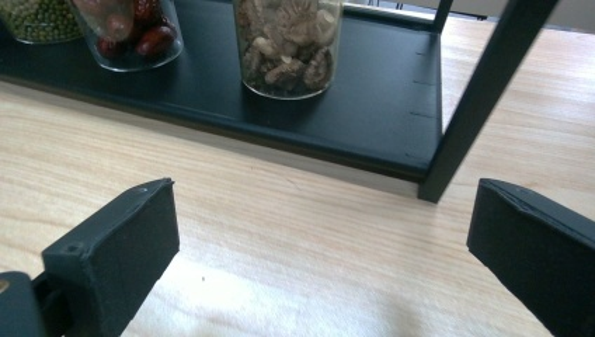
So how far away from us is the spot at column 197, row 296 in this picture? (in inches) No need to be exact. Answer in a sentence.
From the lens, the spot at column 197, row 296 is about 5 in away.
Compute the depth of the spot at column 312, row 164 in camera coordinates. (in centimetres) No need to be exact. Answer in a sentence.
The depth of the spot at column 312, row 164 is 17 cm.
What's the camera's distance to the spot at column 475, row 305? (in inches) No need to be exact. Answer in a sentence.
The spot at column 475, row 305 sits 5 in from the camera.
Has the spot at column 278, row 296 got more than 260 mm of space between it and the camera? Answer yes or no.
no
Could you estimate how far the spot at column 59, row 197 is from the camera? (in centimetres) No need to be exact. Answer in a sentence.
The spot at column 59, row 197 sits 15 cm from the camera.
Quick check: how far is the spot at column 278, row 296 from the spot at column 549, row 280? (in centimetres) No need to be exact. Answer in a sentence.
The spot at column 549, row 280 lies at a distance from the spot at column 278, row 296 of about 8 cm.
